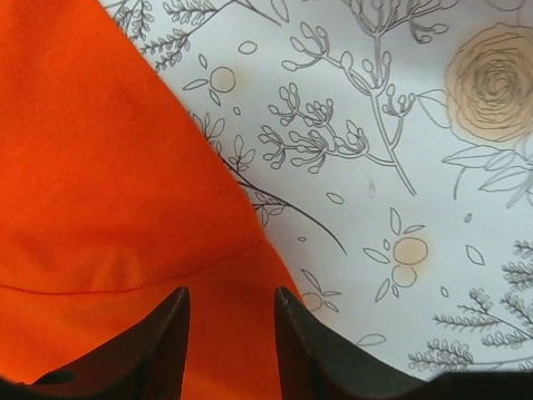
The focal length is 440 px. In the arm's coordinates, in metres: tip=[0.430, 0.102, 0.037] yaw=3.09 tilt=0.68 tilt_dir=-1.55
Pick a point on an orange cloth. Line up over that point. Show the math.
Orange cloth: at (54, 193)
Going straight down, the gripper lands at: (234, 277)
Error right in the picture ≈ -0.068 m
Error up in the picture ≈ 0.033 m
Picture right, in the arm's axes = (cos(yaw), sin(yaw)) = (cos(3.09), sin(3.09)) = (-0.999, 0.052)
Picture up, in the arm's axes = (-sin(yaw), cos(yaw)) = (-0.052, -0.999)
Move = error right * picture right + error up * picture up = -0.068 * (-0.999, 0.052) + 0.033 * (-0.052, -0.999) = (0.066, -0.037) m
Target = tip + move = (0.430, 0.102) + (0.066, -0.037) = (0.496, 0.065) m
Distance to move = sqrt(0.066^2 + (-0.037)^2) = 0.076 m
Lined up before the move (within 0.02 m)? 0.076 >= 0.02, so no
